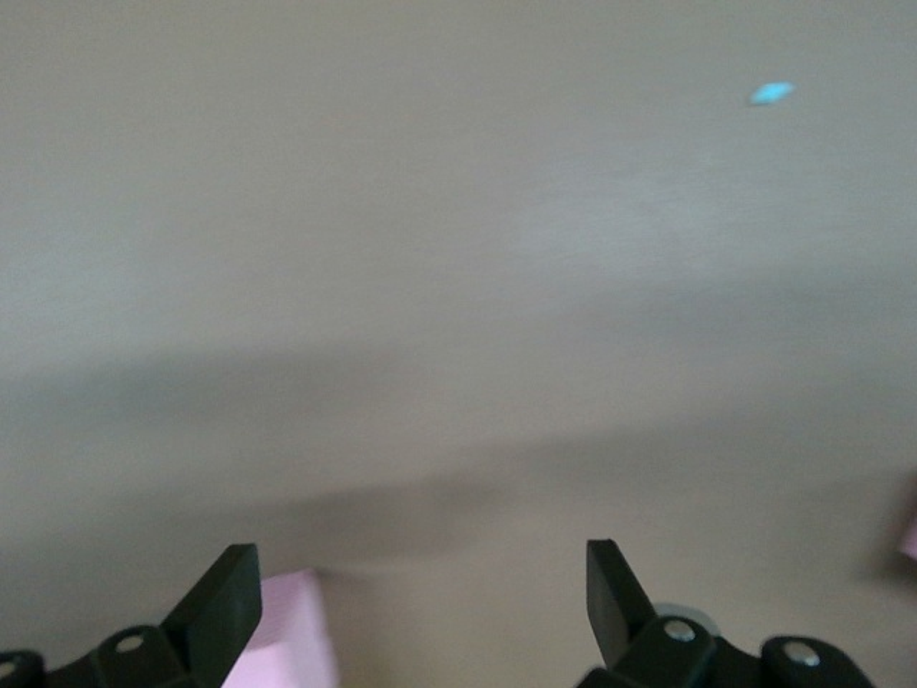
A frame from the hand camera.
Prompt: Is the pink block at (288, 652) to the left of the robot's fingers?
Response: Yes

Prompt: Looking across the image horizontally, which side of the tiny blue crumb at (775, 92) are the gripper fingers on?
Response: Left

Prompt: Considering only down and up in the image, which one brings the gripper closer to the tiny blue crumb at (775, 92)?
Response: Up

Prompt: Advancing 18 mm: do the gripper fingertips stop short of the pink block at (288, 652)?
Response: Yes

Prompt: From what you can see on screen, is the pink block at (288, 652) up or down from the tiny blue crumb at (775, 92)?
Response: Down

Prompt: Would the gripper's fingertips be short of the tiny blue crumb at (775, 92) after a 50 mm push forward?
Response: Yes

